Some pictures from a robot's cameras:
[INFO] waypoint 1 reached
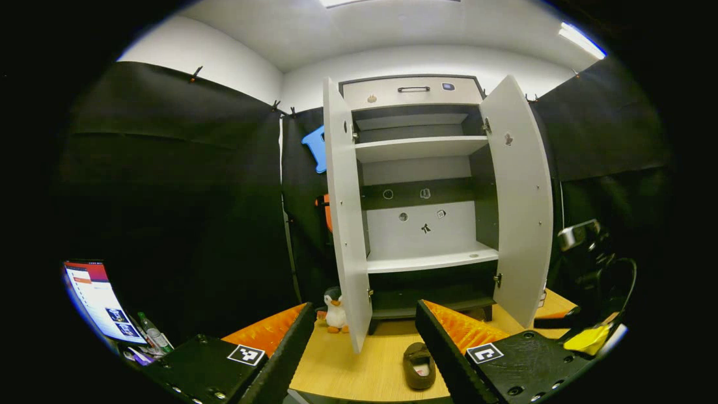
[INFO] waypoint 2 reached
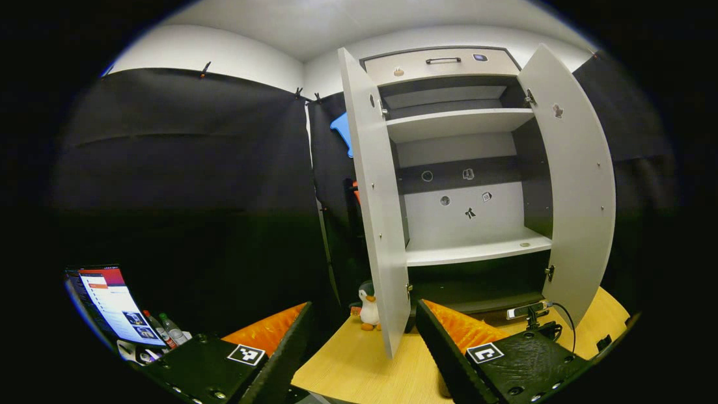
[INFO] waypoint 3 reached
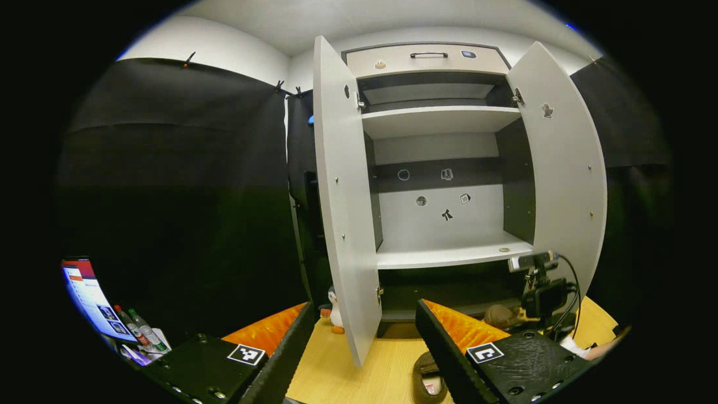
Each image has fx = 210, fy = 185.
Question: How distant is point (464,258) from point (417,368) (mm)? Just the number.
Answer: 340

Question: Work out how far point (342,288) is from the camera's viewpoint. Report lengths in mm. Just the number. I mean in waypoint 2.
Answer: 1189

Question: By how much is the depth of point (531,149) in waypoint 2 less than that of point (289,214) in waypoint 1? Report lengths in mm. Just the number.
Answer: 726

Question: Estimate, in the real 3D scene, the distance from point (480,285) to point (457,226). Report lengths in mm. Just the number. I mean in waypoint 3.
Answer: 261

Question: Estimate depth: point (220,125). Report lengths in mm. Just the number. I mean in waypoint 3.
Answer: 707

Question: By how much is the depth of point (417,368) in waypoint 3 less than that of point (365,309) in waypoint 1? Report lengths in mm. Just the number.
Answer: 179

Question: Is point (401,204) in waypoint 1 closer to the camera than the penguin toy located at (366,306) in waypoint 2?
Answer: No

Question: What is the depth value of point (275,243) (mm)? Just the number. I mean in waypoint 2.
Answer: 886

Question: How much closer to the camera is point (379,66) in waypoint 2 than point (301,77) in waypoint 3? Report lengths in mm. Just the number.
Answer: 938

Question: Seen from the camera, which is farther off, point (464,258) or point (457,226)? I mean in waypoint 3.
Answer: point (457,226)

